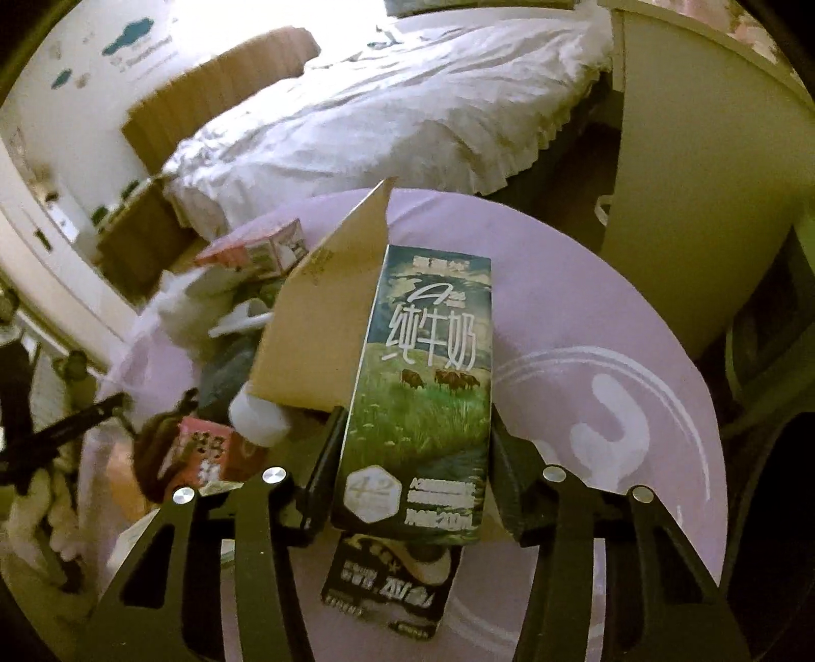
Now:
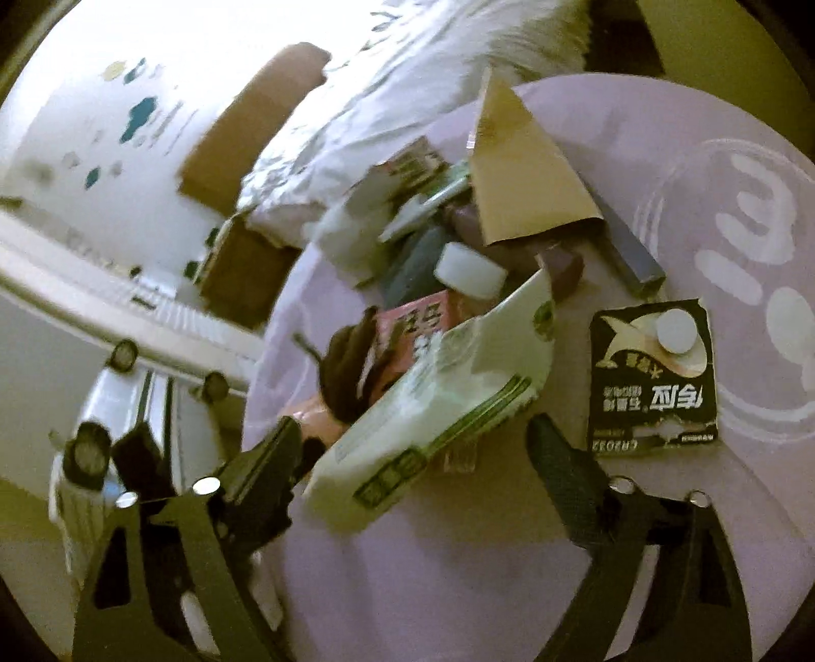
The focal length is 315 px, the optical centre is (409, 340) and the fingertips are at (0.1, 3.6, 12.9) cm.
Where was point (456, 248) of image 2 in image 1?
[246, 395]
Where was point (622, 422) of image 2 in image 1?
[353, 591]
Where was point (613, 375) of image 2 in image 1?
[356, 554]
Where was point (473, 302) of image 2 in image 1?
[254, 447]
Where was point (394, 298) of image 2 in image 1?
[205, 398]
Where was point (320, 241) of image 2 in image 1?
[158, 312]
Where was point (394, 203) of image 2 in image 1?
[236, 294]
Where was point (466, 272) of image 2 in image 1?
[248, 421]
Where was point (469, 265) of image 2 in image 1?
[251, 416]
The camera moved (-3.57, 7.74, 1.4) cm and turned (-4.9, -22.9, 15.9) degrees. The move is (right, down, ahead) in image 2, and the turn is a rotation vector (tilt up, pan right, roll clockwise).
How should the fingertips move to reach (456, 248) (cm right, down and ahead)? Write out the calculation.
Same point in image 1: (246, 395)
Lens distortion: too large to triangulate
Depth ≈ 16.2 cm
Right of the camera ≈ 2.5 cm
Down from the camera ≈ -4.9 cm
Offset = (right, down, depth) − fingertips = (2.5, -4.9, 16.2) − (0.1, 3.6, 12.9) = (2.4, -8.5, 3.3) cm
Would the fingertips close on that exact spot? no
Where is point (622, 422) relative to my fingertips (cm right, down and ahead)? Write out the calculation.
Same point in image 1: (353, 591)
Lens distortion: too large to triangulate
Depth ≈ 11.1 cm
Right of the camera ≈ 9.3 cm
Down from the camera ≈ 3.6 cm
Offset = (right, down, depth) − fingertips = (9.3, 3.6, 11.1) − (0.1, 3.6, 12.9) = (9.2, 0.0, -1.8) cm
Would the fingertips close on that exact spot? no
